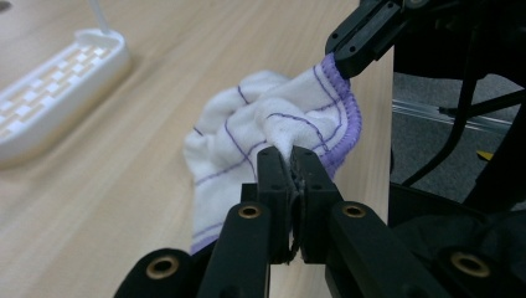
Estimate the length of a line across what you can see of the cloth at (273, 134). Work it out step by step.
Real size: about 11.3 cm
Opposite edges: (193, 179), (350, 93)
Size in pixels = sqrt((350 - 193)^2 + (179 - 93)^2) = 179 px
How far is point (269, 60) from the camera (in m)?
0.298
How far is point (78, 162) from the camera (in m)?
0.201
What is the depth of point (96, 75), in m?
0.236
